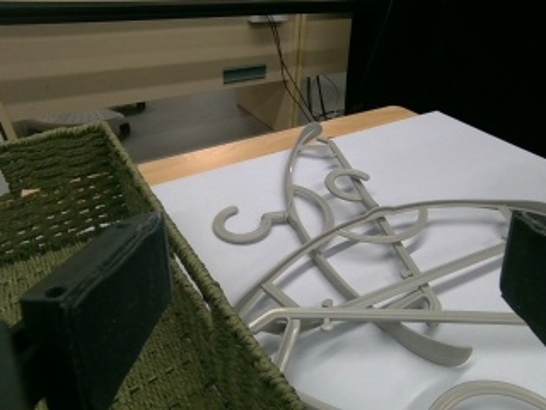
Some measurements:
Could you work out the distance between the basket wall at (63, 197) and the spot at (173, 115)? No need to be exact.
Roughly 1.8 m.
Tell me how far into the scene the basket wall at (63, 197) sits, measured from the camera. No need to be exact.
Roughly 0.4 m.
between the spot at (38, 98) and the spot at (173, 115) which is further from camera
The spot at (173, 115).
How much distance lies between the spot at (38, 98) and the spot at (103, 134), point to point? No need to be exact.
Roughly 1.2 m.
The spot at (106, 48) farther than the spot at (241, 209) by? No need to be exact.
Roughly 0.9 m.
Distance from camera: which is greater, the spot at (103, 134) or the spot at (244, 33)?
The spot at (244, 33).
